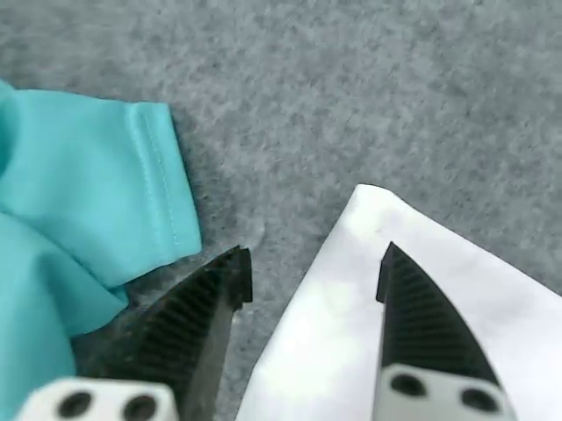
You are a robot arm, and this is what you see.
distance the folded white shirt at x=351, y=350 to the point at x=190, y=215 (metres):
0.10
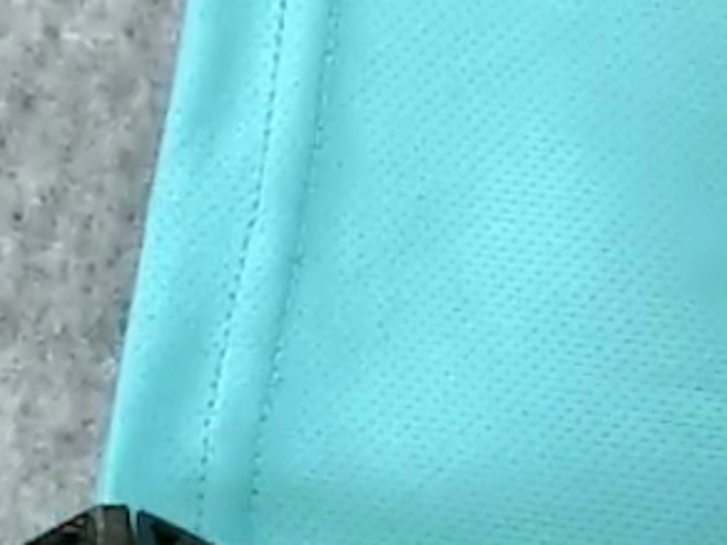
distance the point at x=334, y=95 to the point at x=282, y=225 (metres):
0.02
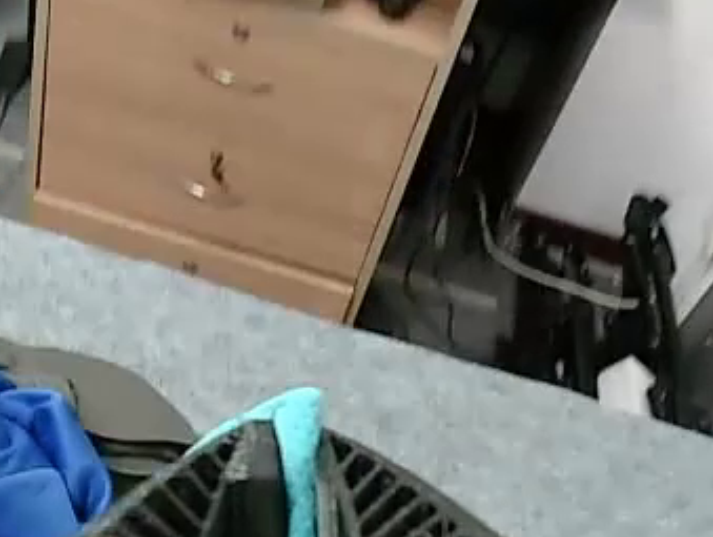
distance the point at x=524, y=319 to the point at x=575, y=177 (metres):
0.25
